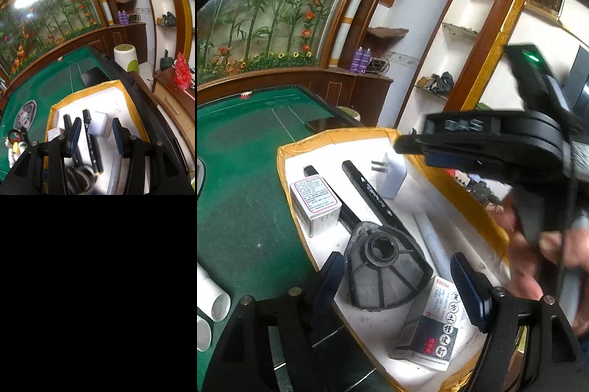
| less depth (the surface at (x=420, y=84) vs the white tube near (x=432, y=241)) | the white tube near (x=432, y=241) |
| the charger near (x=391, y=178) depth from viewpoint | 8.4 inches |
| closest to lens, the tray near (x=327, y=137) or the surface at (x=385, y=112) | the tray near (x=327, y=137) |
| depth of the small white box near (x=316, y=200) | 6.3 inches |
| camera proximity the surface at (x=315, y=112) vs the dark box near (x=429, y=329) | the dark box near (x=429, y=329) |
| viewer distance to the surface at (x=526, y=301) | 2.3 inches |
